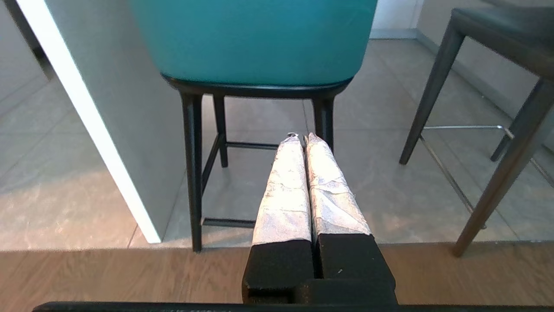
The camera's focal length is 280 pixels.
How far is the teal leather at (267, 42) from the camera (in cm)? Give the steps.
Actual size ≈ 34.2 cm
Edge pixels: (146, 42), (367, 42)
Apparent size = 367 − 146 = 221 px
Depth = focal length × actual size ÷ apparent size = 280 × 34.2 ÷ 221 = 43.3 cm
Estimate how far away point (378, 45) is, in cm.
211.9
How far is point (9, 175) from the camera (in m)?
1.07
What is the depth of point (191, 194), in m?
0.69
